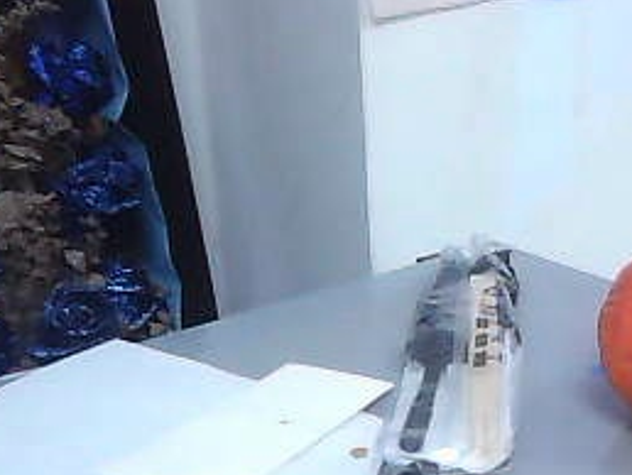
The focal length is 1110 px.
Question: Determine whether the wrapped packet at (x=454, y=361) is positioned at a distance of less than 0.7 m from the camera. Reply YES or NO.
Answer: YES

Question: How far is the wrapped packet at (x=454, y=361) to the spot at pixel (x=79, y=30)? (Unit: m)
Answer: 0.340

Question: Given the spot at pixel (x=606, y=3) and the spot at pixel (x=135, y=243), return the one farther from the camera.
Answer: spot at pixel (x=606, y=3)

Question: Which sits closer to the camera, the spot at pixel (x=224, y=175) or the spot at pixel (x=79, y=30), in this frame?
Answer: spot at pixel (x=79, y=30)

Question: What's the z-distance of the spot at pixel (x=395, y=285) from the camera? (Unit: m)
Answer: 0.559

